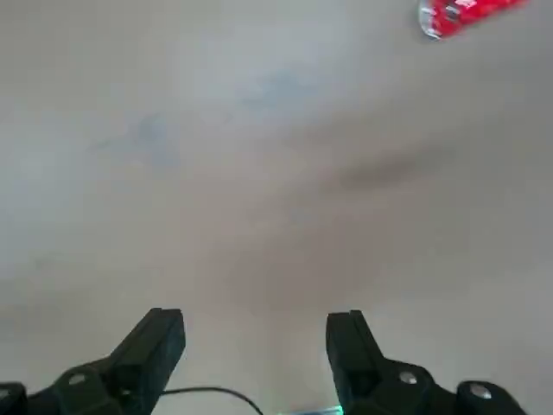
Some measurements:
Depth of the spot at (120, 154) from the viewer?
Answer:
That's 52 cm.
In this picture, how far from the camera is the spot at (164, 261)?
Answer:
59 cm.
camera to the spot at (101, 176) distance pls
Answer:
Depth: 54 cm.
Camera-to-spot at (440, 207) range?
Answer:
I'd estimate 49 cm.
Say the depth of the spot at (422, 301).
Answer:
The depth is 55 cm.
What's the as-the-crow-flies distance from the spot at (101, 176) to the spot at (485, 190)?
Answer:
58 cm or so.
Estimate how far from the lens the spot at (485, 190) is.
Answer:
47 cm.
